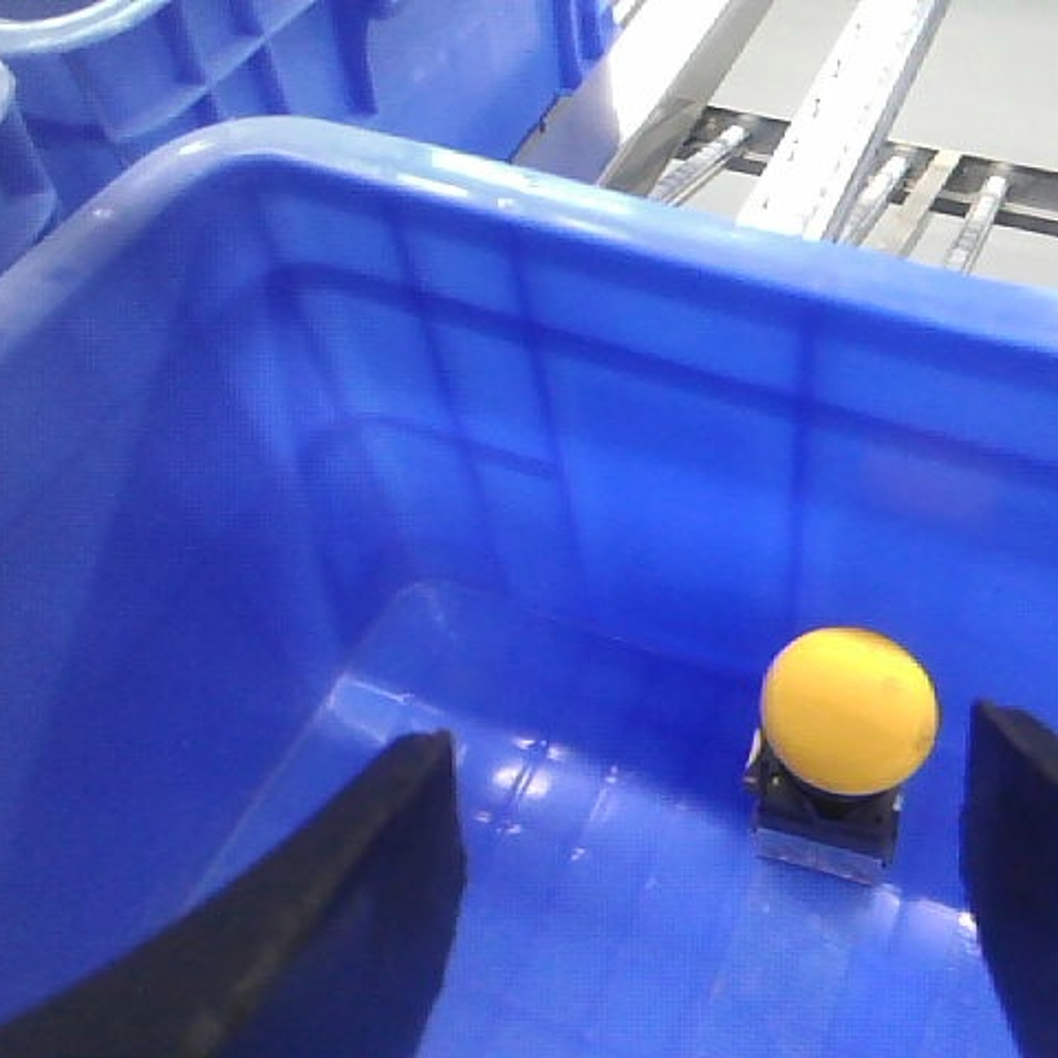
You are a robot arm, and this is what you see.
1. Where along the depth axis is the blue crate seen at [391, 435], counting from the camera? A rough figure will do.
About 29 cm.
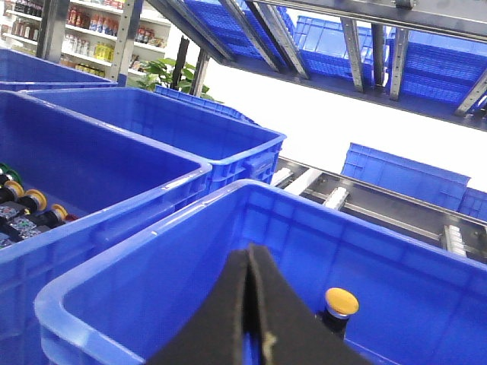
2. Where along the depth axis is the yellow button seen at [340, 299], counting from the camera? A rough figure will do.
About 43 cm.
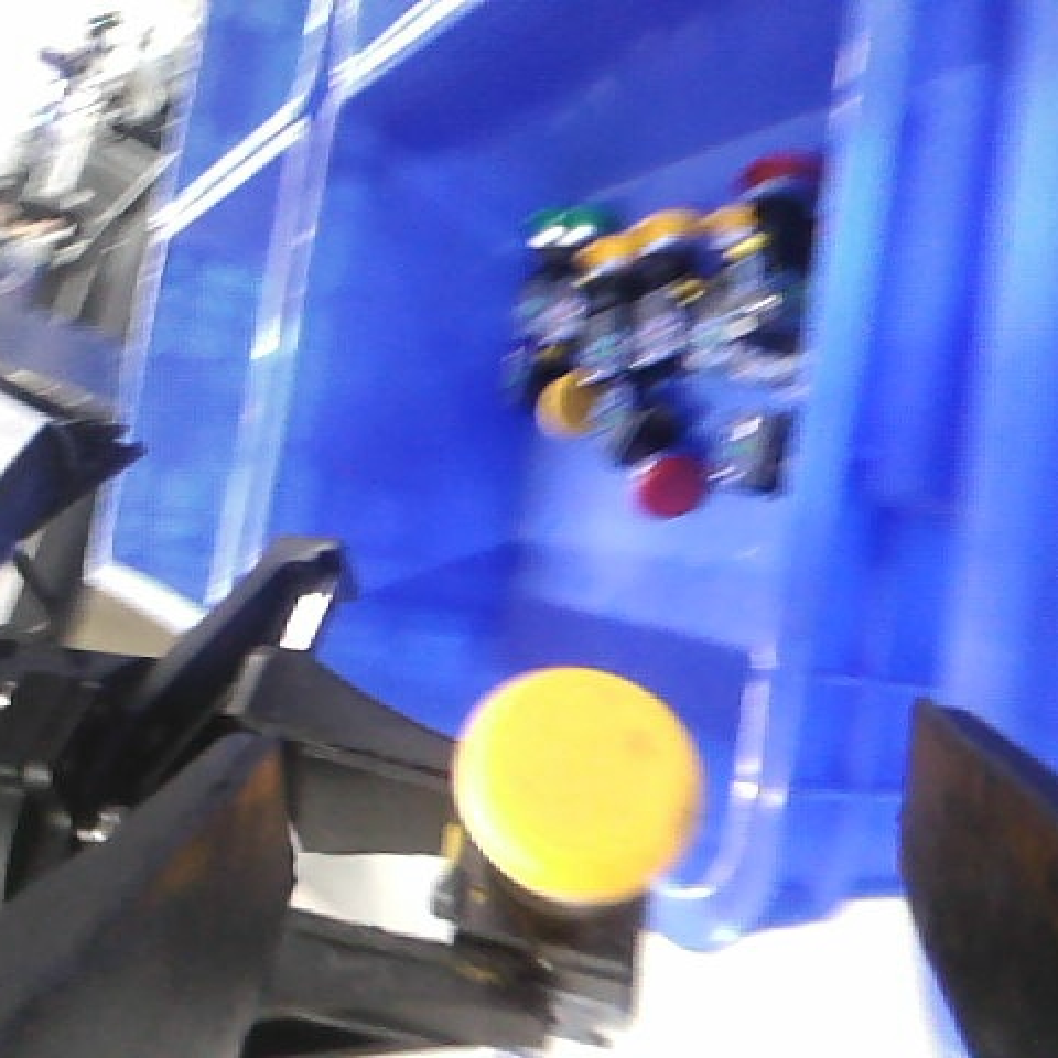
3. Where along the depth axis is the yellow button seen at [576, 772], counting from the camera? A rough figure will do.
About 16 cm.
